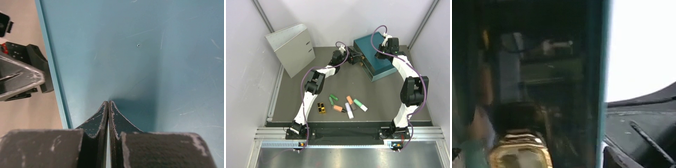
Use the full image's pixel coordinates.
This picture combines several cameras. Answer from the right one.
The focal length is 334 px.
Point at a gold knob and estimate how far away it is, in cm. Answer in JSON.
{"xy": [520, 159], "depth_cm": 14.9}
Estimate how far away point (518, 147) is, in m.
0.144
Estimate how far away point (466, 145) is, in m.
0.158
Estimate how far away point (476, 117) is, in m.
0.145
